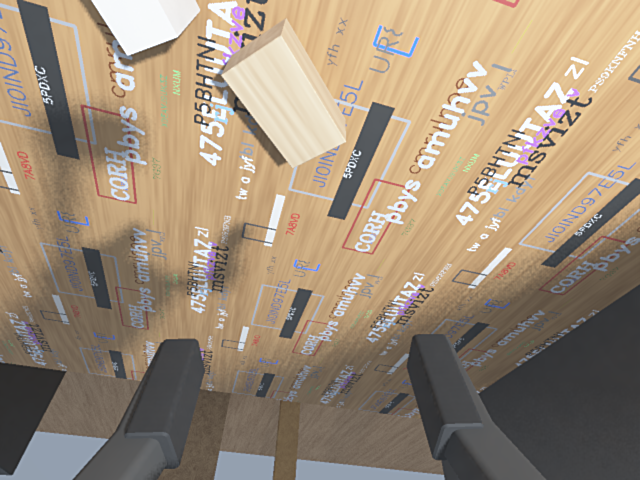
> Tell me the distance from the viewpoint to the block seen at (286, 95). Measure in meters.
Somewhere near 0.255 m.
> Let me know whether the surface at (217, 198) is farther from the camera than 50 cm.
No
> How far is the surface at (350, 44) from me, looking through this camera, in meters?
Approximately 0.264 m.
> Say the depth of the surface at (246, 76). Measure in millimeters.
It's roughly 246 mm from the lens.
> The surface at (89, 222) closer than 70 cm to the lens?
Yes
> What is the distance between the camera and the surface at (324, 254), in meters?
It's about 0.423 m away.
